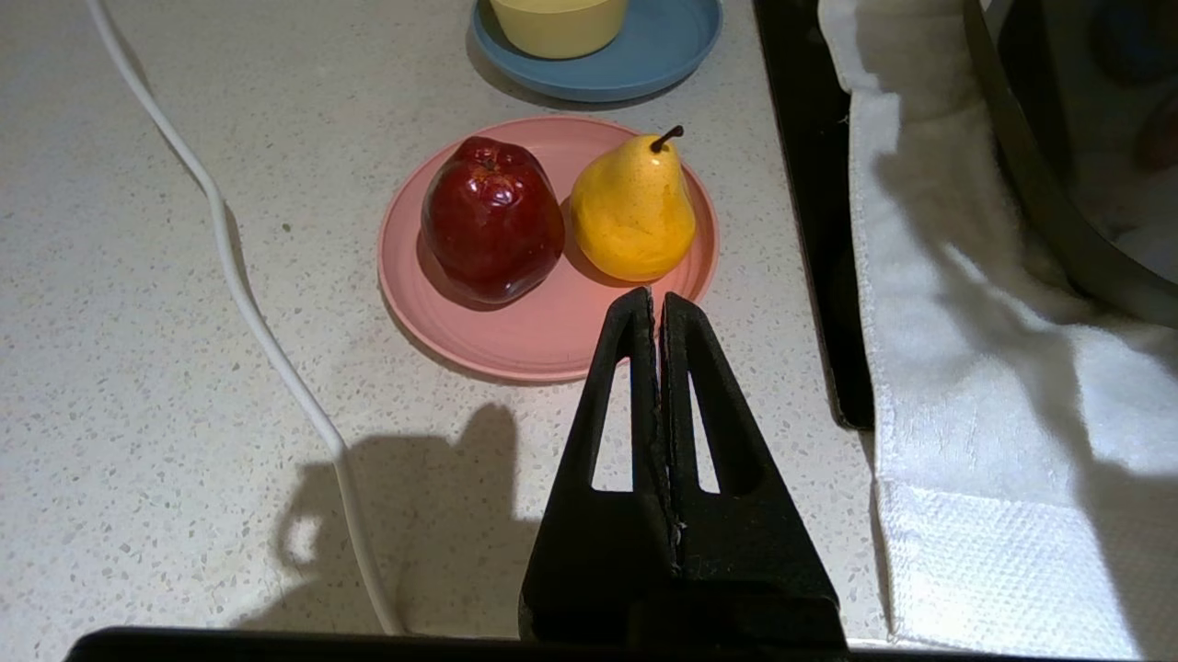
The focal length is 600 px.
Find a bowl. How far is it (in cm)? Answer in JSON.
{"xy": [558, 28], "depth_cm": 44.2}
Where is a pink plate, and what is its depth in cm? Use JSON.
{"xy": [525, 341], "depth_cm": 34.1}
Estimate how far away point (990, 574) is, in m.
0.28
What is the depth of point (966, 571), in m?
0.28
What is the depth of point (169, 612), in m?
0.27
